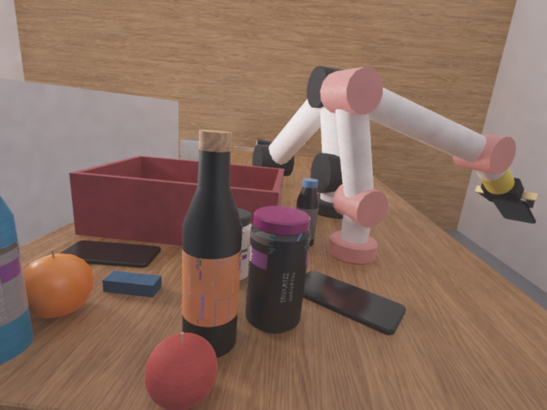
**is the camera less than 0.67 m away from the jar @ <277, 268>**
Yes

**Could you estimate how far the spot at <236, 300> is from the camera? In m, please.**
Roughly 0.328 m

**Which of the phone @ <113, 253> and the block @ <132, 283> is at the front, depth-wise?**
The block

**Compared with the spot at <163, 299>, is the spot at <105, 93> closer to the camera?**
No

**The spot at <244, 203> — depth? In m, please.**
Roughly 0.554 m

